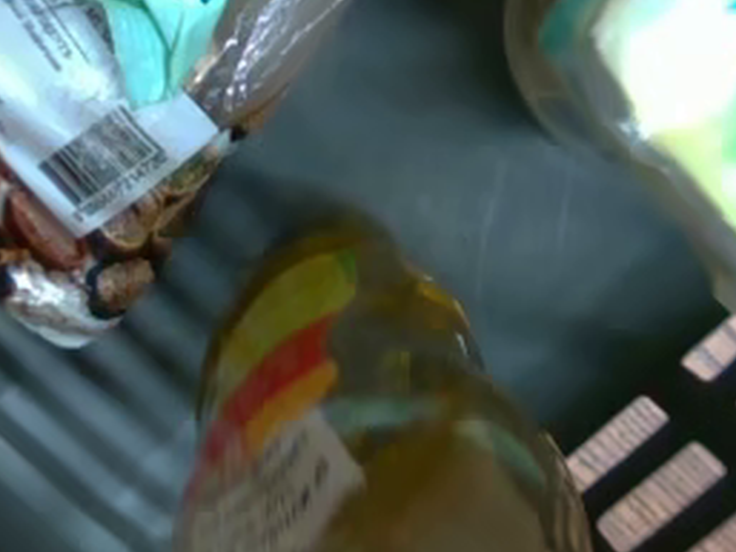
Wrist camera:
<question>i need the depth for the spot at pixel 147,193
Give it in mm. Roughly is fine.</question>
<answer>about 185 millimetres</answer>
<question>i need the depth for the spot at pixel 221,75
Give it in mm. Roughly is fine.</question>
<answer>about 176 millimetres</answer>
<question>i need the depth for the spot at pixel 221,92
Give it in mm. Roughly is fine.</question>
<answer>about 177 millimetres</answer>
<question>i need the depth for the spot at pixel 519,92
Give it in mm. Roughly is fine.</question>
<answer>about 216 millimetres</answer>
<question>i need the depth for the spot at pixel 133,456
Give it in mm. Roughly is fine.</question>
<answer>about 227 millimetres</answer>
